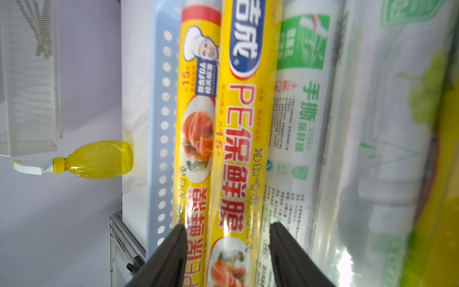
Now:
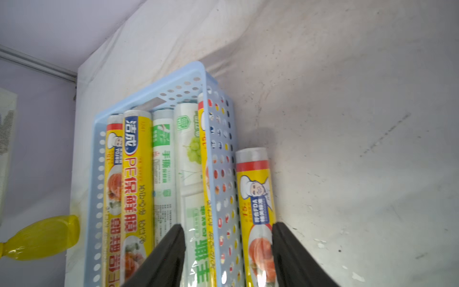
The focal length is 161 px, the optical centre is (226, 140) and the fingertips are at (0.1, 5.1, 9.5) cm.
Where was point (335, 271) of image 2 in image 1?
out of view
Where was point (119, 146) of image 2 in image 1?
[207, 58]
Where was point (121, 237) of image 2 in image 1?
[209, 224]
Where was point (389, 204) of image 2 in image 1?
out of view
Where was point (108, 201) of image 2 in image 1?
[184, 158]
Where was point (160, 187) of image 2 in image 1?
[286, 158]
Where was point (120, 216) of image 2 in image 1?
[207, 190]
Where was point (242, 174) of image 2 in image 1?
out of view
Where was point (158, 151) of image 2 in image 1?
[292, 81]
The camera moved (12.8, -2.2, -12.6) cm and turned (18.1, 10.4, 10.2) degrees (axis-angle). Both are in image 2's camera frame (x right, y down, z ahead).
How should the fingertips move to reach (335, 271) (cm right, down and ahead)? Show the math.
In image 1: out of view, so can't triangulate
Depth by eye ≈ 16.4 cm
Right of the camera ≈ 11.1 cm
Down from the camera ≈ 12.5 cm
Offset = (right, down, depth) - fingertips = (11.1, 12.5, 16.4) - (0.1, 5.1, 9.5) = (11.0, 7.4, 6.9) cm
Between the fingers? no
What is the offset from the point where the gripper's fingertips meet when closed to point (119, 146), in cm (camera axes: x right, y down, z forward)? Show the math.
In image 1: (207, 58)
Lens distortion: small
Corrected for the turn = (207, 58) rotated by (-18.1, -10.4, -10.2) degrees = (170, 119)
Shift in x = 170 - 119 = 51 px
Pixels from centre = 170 - 226 = -56 px
Depth = (focal length × move right - pixels from centre × move ahead) / shift = (161 × 12.8 - (-56) × (-12.6)) / 51 = (2060.8 - 705.6) / 51 = 1355.2 / 51 = 26.6 cm
Right of the camera = (x - centre x) × depth / focal length = (119 - 226) × 26.6 / 161 = -17.7 cm
Down from the camera = (y - centre y) × depth / focal length = (146 - 140) × 26.6 / 161 = 1.0 cm
Offset = (right, down, depth) - fingertips = (-17.7, 1.0, 26.6) - (0.1, 5.1, 9.5) = (-17.8, -4.1, 17.1) cm
Between the fingers? no
